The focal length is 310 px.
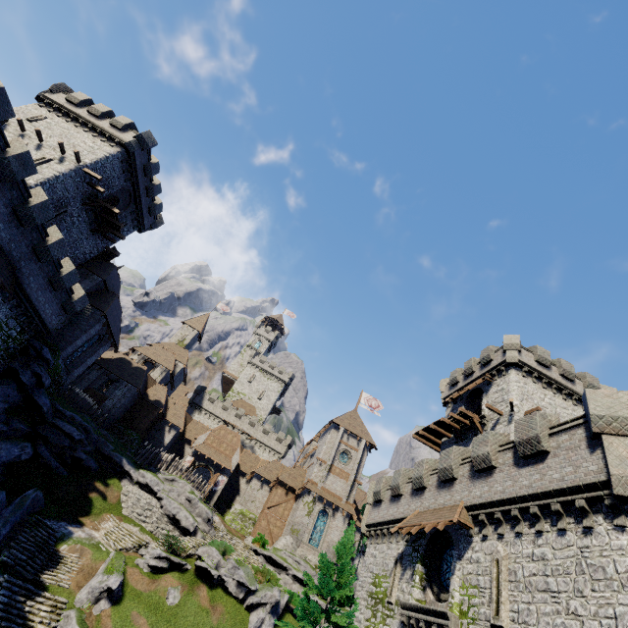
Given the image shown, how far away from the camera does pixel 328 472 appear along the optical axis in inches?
1551

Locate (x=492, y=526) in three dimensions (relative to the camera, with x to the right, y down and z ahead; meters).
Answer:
(8.23, 9.82, 14.52)

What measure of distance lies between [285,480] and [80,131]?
143ft

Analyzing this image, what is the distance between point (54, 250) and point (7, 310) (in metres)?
5.23

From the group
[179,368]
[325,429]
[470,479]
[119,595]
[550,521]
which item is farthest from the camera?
[179,368]

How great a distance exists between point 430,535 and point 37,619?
21.9 metres

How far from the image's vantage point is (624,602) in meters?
8.97

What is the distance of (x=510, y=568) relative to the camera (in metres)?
12.6

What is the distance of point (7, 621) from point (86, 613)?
4173mm

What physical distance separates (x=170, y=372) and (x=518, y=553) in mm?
44736

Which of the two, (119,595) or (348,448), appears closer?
(119,595)

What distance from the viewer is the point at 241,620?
23344 mm

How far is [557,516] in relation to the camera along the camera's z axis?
38.9ft

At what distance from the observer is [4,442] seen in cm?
2314

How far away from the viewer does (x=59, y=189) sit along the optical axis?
86.0 ft

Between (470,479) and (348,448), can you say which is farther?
(348,448)

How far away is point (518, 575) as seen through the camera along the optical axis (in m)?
12.2

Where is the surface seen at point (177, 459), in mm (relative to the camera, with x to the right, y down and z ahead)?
(-15462, 16460, 35469)

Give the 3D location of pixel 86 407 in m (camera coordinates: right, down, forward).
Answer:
(-23.26, 9.60, 32.16)

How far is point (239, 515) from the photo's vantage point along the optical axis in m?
38.6

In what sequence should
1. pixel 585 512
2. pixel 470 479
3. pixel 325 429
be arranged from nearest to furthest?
1. pixel 585 512
2. pixel 470 479
3. pixel 325 429

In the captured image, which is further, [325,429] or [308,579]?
[325,429]

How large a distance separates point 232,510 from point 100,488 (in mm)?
15921
